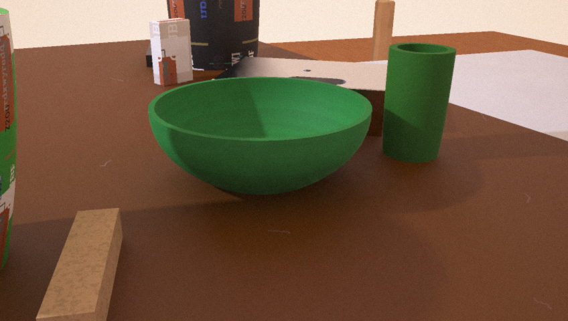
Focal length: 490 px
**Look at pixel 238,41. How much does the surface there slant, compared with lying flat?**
87°

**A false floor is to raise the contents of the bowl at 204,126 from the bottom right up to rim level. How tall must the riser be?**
3 centimetres

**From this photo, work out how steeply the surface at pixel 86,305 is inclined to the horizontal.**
0°

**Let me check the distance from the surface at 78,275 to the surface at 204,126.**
14 centimetres

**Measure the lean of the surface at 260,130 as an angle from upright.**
50°

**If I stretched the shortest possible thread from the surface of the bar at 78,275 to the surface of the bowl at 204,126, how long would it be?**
4 centimetres

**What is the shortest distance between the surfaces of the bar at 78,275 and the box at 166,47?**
24 centimetres

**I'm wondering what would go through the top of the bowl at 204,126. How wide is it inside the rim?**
11 centimetres

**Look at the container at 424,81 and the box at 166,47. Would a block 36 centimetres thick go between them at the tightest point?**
No

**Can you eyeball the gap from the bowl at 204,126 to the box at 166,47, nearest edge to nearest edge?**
14 centimetres

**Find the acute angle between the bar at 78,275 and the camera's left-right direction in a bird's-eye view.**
79°

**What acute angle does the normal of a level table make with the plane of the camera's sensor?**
23°

